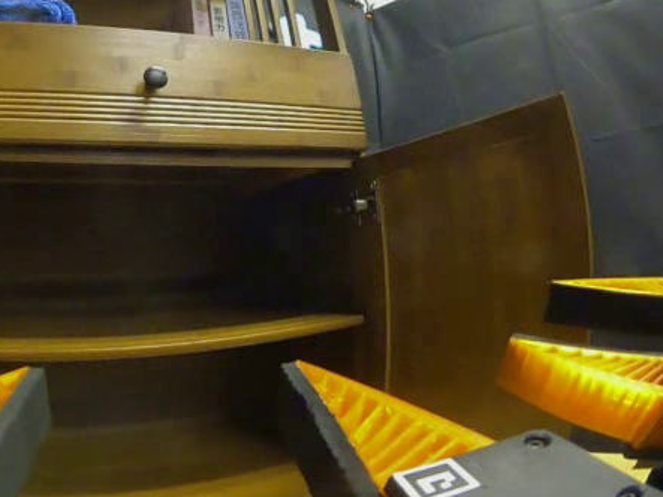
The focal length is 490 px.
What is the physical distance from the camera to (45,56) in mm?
384

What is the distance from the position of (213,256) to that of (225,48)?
0.439m

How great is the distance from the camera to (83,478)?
1.901 feet

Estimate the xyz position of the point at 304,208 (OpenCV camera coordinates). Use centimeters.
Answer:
(-4.0, -6.7, 72.1)

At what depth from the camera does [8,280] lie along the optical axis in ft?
2.073

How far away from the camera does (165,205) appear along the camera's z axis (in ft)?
2.558

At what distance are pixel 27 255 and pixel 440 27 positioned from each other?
1.326 m

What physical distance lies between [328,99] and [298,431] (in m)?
0.519

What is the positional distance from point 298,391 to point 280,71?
49.8 centimetres

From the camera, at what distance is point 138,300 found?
2.466 ft

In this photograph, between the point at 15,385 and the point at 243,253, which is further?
the point at 243,253

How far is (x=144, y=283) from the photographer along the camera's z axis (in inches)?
30.12

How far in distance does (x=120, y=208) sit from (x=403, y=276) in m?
0.477

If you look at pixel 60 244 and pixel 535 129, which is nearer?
pixel 535 129

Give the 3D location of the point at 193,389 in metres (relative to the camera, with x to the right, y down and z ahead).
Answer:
(-0.228, 0.303, 0.833)

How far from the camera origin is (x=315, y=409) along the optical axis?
0.425 ft

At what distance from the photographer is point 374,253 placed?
60.8cm

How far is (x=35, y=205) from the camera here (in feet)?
2.151

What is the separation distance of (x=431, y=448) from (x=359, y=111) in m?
0.561

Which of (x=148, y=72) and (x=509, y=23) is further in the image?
(x=509, y=23)

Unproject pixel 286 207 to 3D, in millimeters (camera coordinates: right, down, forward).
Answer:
(-71, -74, 760)

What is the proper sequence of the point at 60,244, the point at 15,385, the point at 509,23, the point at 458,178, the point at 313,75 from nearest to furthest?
the point at 15,385, the point at 458,178, the point at 313,75, the point at 60,244, the point at 509,23

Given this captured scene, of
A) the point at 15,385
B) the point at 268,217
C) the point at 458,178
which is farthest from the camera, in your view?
the point at 268,217
